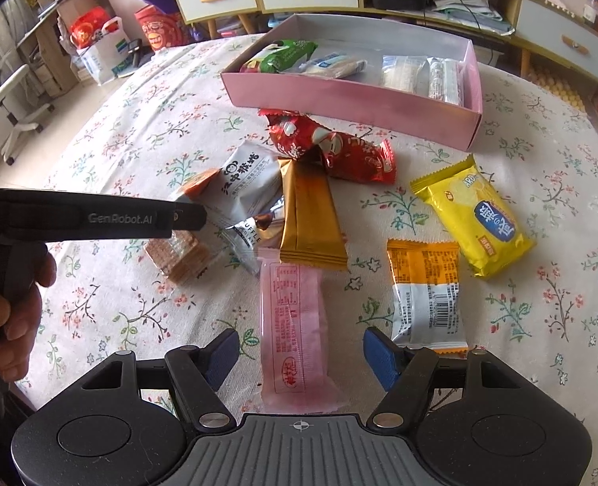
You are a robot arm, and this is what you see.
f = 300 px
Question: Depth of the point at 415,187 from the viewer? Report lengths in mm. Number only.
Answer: 202

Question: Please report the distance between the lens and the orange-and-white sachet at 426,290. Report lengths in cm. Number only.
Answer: 16.3

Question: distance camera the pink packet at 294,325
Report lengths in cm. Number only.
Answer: 14.1

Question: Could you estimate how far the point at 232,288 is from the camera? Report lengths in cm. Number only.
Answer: 19.3

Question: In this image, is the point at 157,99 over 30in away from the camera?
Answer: no

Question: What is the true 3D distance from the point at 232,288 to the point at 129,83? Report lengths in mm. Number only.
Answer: 468

